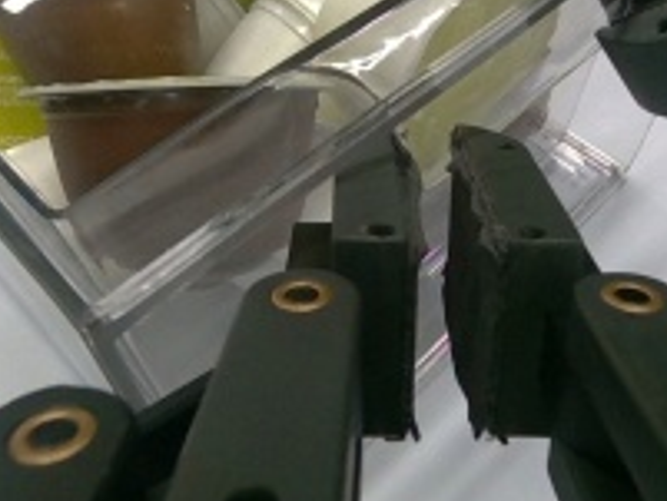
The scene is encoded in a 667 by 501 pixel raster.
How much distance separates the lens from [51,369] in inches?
7.38

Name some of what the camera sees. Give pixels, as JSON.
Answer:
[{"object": "clear plastic box", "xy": [174, 283]}]

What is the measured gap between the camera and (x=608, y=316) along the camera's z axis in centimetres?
6.6

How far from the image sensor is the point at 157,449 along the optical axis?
0.068 metres

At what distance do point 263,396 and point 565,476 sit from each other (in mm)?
37

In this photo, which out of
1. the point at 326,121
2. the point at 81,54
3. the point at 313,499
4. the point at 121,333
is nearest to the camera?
the point at 313,499

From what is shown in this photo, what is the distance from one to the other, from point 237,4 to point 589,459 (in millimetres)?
138

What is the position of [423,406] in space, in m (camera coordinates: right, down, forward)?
(0.022, 0.038, 0.180)

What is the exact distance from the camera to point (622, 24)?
4.66 inches

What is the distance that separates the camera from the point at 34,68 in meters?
0.150

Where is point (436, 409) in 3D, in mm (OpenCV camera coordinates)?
(26, 39, 179)

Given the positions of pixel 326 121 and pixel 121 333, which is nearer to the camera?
pixel 121 333

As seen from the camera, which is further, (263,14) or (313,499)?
(263,14)

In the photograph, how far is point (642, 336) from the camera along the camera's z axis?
0.209 ft

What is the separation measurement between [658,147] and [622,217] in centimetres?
3.3

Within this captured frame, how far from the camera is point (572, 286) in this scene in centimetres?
7.6

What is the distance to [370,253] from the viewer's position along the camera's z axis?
76mm

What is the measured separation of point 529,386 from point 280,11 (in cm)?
10.4
